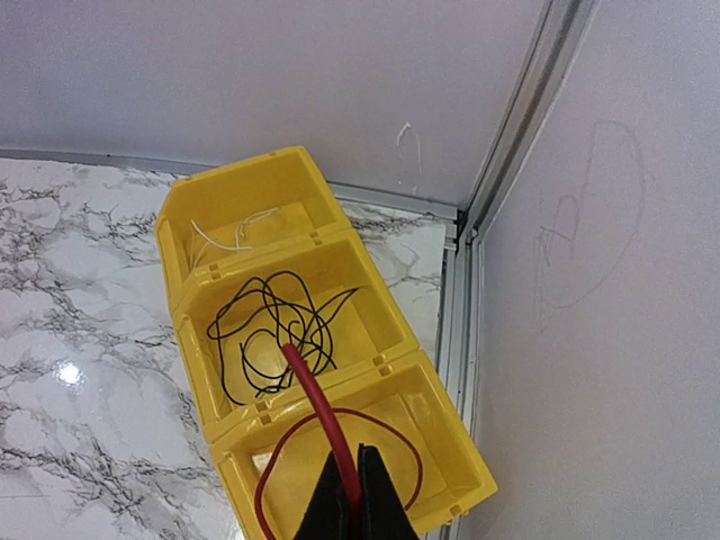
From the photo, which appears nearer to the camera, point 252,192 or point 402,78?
point 402,78

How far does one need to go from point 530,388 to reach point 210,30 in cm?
43.7

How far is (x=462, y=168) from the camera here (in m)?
0.43

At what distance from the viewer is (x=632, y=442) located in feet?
0.45

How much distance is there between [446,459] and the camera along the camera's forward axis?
0.891ft

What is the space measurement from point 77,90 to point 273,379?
45.8 cm

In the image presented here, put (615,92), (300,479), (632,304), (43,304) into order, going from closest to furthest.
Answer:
(632,304) < (615,92) < (300,479) < (43,304)

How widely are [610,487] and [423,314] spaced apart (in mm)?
256

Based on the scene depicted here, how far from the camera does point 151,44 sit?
0.34 meters

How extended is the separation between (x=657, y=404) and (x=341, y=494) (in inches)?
5.95

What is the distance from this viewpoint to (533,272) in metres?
0.30

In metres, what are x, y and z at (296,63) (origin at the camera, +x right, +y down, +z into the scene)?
(-0.055, -0.204, 0.351)

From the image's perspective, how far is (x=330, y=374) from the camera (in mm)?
265

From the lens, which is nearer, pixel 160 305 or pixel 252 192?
pixel 160 305

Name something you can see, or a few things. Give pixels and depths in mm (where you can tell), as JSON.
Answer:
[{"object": "black cable", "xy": [279, 327]}, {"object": "white wire", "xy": [226, 245]}, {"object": "red cable", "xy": [321, 416]}, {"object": "wall post", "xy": [512, 125], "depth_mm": 345}]

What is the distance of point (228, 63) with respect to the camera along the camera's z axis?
35.9 cm

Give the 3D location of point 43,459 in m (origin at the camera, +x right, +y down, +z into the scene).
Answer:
(-0.300, 0.188, 0.264)

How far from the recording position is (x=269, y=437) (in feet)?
0.88
